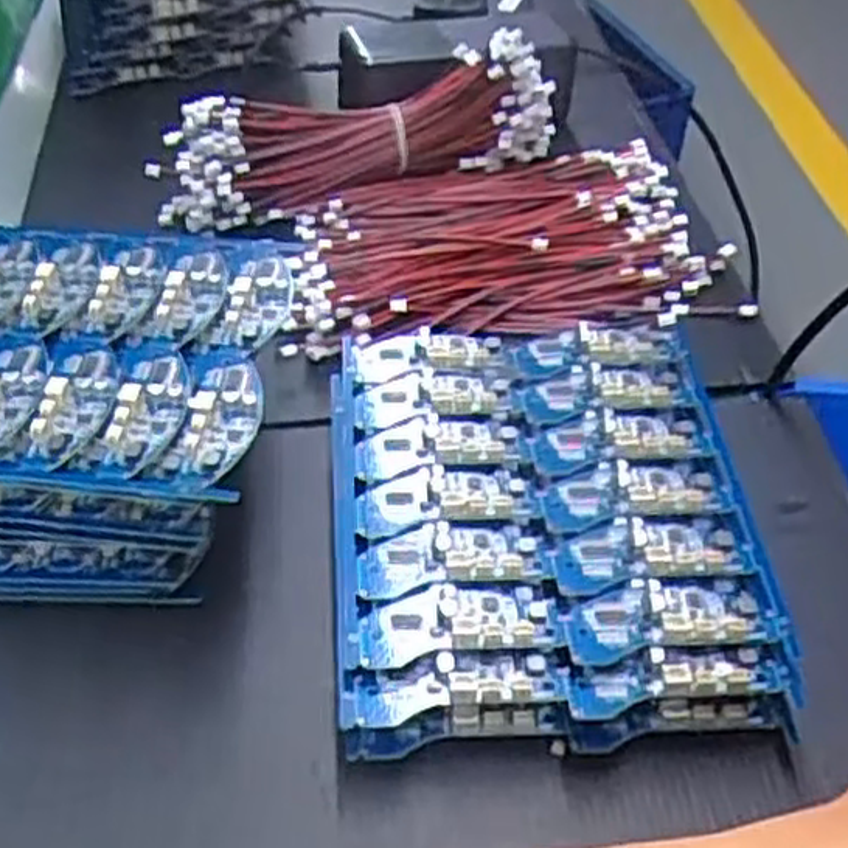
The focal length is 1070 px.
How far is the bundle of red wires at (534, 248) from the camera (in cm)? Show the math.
Edges: (295, 293), (734, 248)
Physical span: about 21.8 cm
Span in pixels = sqrt((734 - 295)^2 + (293 - 248)^2) = 441 px
Distance = focal length * physical span / span in pixels = 1070 * 21.8 / 441 = 52.9 cm
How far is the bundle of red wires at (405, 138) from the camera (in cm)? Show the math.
Edges: (147, 175), (553, 83)
Physical span: about 21.8 cm
Span in pixels = sqrt((553 - 147)^2 + (175 - 83)^2) = 416 px
Distance = focal length * physical span / span in pixels = 1070 * 21.8 / 416 = 56.1 cm
